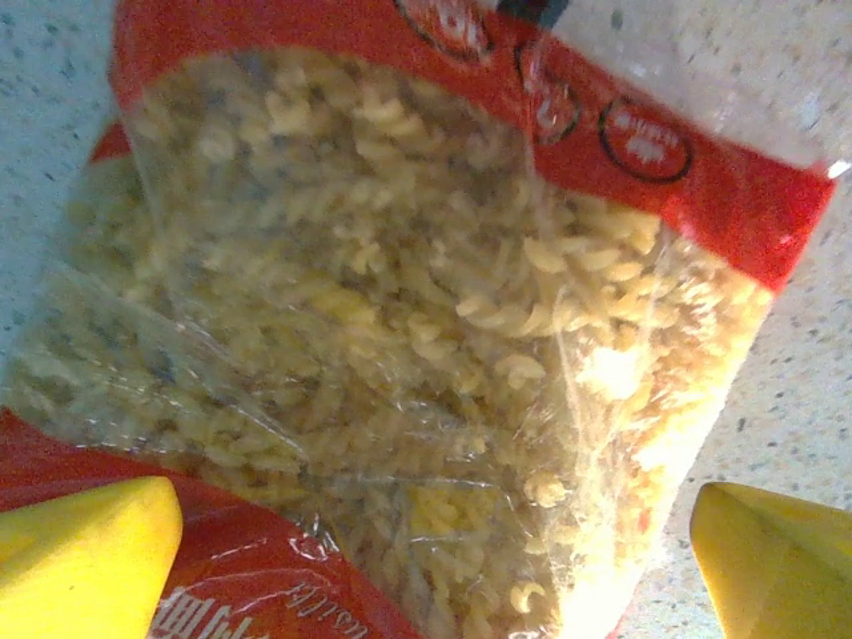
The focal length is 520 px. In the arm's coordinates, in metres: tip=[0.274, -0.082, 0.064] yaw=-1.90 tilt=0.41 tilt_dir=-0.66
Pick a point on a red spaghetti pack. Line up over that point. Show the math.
Red spaghetti pack: at (404, 278)
Going straight down, the gripper lands at: (425, 481)
Error right in the picture: about -0.004 m
Error up in the picture: about 0.041 m
Picture right, in the arm's axes = (cos(yaw), sin(yaw)) = (cos(-1.90), sin(-1.90)) = (-0.323, -0.946)
Picture up, in the arm's axes = (-sin(yaw), cos(yaw)) = (0.946, -0.323)
Move = error right * picture right + error up * picture up = -0.004 * (-0.323, -0.946) + 0.041 * (0.946, -0.323) = (0.040, -0.009) m
Goal = tip + move = (0.274, -0.082) + (0.040, -0.009) = (0.314, -0.091) m
Length of the move = sqrt(0.040^2 + (-0.009)^2) = 0.041 m
Lined up already (within 0.02 m)? 0.041 >= 0.02, so no
